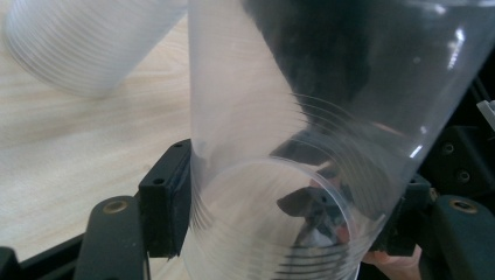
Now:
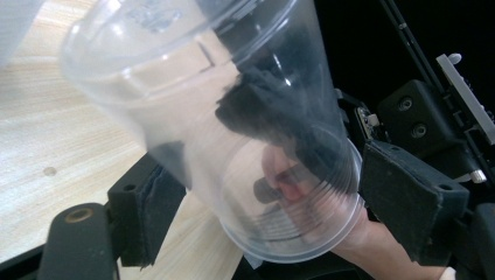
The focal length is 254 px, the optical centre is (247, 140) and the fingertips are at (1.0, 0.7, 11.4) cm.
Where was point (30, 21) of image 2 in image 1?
[154, 44]
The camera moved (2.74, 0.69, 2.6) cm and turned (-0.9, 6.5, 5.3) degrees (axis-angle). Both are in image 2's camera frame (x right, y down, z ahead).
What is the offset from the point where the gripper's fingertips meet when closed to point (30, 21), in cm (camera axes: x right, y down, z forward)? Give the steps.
Match in image 1: (154, 44)
Lens distortion: small
Corrected for the turn = (154, 44) rotated by (0.9, -6.5, -5.3) degrees = (110, 45)
Disparity in x = 110 - 30 = 80 px
Pixels from centre = 110 - 247 = -137 px
Depth = (focal length * move right - pixels from centre * move ahead) / disparity = (254 * 2.74 - (-137) * 2.6) / 80 = (695.96 - (-356.2)) / 80 = 1052.16 / 80 = 13.2 cm
Right of the camera = (x - centre x) * depth / focal length = (30 - 247) * 13.2 / 254 = -11.3 cm
Down from the camera = (y - centre y) * depth / focal length = (21 - 140) * 13.2 / 254 = -6.2 cm
Offset = (right, down, depth) - fingertips = (-11.3, -6.2, 13.2) - (1.0, 0.7, 11.4) = (-12.3, -6.9, 1.8) cm
Would closing now pinch that exact spot? no
